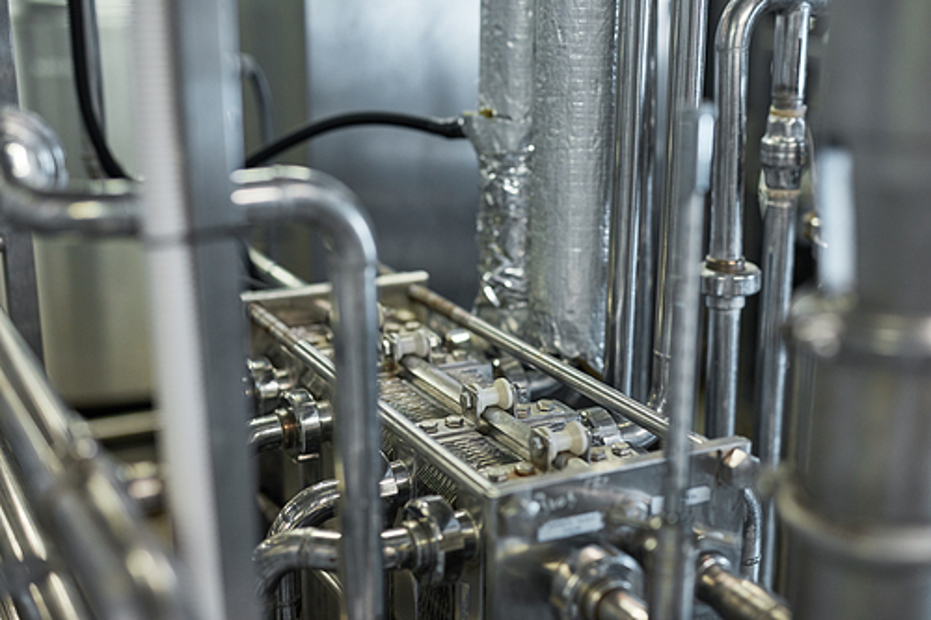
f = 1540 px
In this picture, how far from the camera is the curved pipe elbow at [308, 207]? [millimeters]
1498 mm

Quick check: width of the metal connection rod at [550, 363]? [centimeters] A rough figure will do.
2 cm

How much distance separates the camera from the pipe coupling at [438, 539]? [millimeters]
1819 mm

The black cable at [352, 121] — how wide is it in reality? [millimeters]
23 mm

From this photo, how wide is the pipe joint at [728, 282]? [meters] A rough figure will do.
0.08 m

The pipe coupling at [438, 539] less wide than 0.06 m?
no

